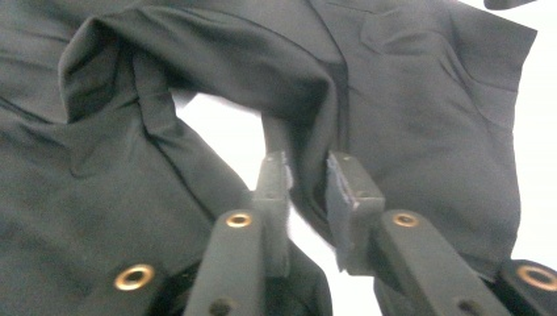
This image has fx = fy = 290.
does the spot at 449,154 exceed 26 cm in distance from the camera
no
Find the depth of the spot at 62,111. I need it in cm. Roughly is fine. Digits only.
10
Are the camera and the spot at 44,58 separated by more than 7.3 cm?
yes
dist the spot at 62,111 to the spot at 449,154 (cm)? Roughly is fine. Digits only.
15
How far is the spot at 254,171 away from the spot at 44,58 (cm)? Roughly is fine. Digits only.
10
How far does the camera sit from the spot at 494,169 (cm)? Roughly is fine. Digits only.
11
